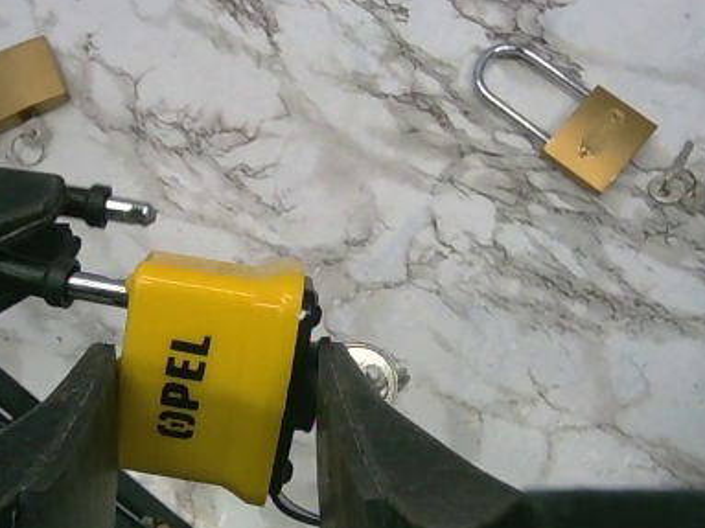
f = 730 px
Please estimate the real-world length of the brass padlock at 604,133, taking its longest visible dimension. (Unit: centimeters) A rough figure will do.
I make the brass padlock at 604,133 about 11 centimeters.
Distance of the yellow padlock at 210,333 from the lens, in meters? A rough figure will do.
Estimated at 0.14 meters.
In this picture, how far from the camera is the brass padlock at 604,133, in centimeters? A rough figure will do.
44 centimeters from the camera.
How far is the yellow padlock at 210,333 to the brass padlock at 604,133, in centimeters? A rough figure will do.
Somewhere around 39 centimeters.
